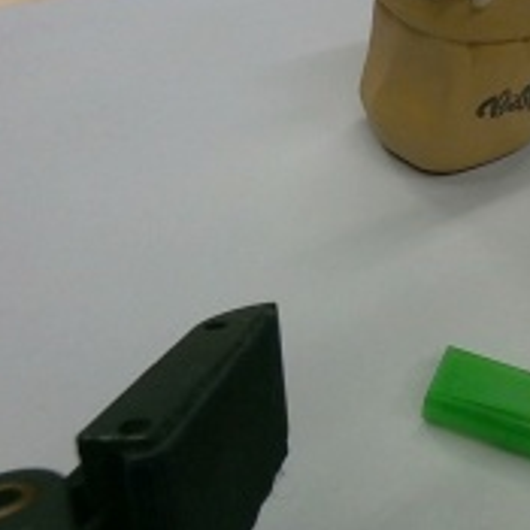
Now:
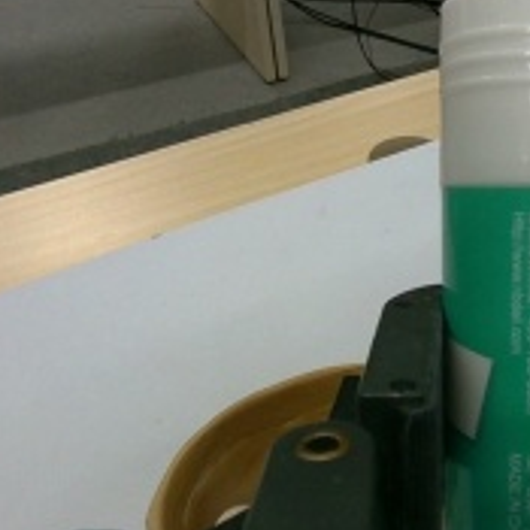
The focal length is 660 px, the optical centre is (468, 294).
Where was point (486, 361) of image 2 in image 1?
moved
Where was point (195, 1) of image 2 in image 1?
out of view
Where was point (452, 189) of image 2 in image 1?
moved
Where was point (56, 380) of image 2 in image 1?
[220, 21]
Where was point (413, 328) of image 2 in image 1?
on the gripper
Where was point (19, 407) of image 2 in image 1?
[198, 32]
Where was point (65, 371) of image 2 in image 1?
[225, 17]
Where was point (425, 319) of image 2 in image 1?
on the gripper
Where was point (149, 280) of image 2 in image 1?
out of view
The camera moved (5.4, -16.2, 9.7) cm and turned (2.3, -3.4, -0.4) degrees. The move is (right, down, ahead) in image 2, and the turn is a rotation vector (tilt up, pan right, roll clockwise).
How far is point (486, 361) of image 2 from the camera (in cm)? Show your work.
In image 1: it moved, so can't triangulate
Depth: about 8.2 cm
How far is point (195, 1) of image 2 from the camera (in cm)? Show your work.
In image 1: out of view, so can't triangulate
Depth: about 196.5 cm
